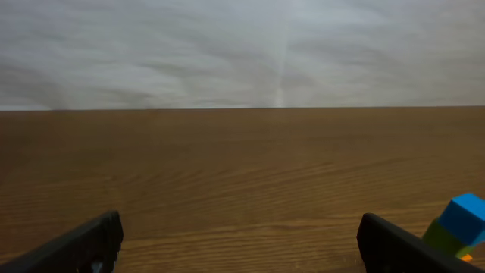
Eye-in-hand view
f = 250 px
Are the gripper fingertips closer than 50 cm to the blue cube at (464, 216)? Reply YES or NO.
YES

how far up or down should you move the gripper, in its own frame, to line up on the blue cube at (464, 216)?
down by 7.4 cm

